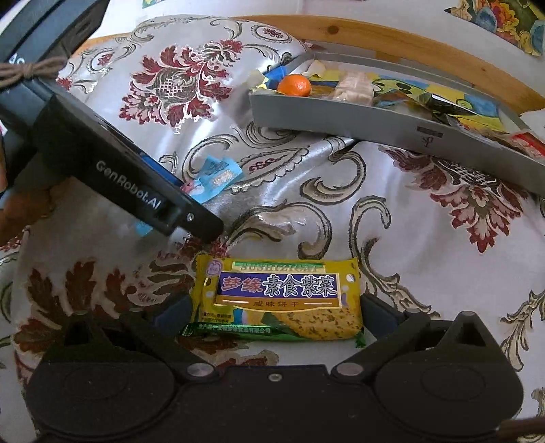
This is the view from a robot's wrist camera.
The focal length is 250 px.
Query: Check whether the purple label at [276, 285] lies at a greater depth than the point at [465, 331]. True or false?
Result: true
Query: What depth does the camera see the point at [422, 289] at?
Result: 0.139m
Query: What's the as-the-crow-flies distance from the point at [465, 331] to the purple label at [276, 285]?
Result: 0.093m
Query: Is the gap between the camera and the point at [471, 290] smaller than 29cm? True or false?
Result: true
